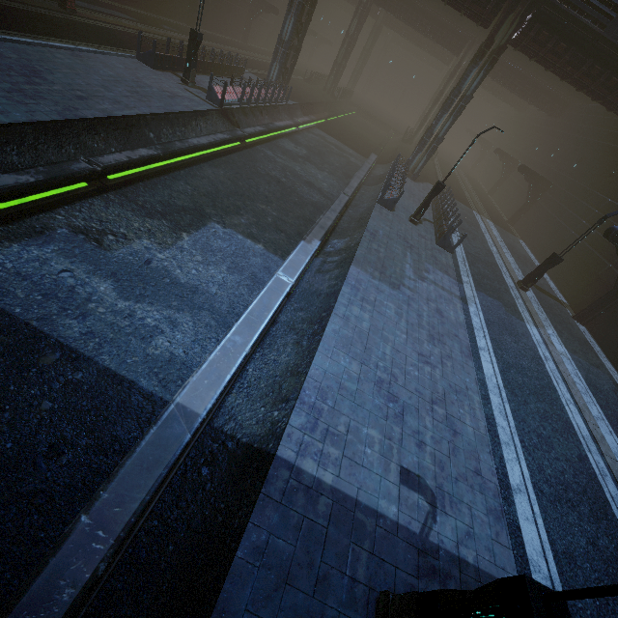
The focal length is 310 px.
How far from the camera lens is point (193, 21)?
30.7 meters

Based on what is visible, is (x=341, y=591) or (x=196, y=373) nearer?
(x=341, y=591)

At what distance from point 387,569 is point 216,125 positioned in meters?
19.5

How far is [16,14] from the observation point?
13.6m

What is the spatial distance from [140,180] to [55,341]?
7.26 meters

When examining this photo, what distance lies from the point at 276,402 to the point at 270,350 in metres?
1.76

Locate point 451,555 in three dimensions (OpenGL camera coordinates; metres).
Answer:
(2.47, -4.29, -5.37)

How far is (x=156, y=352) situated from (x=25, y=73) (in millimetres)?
11399

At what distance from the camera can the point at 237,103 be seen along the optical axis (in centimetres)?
1861

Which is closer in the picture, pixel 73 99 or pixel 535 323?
pixel 73 99

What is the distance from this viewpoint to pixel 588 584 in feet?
20.3

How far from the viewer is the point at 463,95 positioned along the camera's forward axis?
24297mm

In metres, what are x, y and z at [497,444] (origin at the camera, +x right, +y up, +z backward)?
(4.82, -3.46, -7.89)

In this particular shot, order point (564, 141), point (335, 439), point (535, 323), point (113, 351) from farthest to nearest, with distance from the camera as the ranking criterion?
point (564, 141), point (535, 323), point (113, 351), point (335, 439)

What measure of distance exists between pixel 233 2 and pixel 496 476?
49809 millimetres

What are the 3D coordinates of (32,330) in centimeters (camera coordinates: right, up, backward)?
(-534, -42, -597)

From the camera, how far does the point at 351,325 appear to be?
8648 mm

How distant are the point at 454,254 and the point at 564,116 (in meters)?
33.7

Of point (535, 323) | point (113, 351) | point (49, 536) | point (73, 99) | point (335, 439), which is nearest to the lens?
point (49, 536)

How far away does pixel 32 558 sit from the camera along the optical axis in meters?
4.05

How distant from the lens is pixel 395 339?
9117 millimetres

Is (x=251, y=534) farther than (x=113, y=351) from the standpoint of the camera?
No

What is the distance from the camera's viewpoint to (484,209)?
107ft
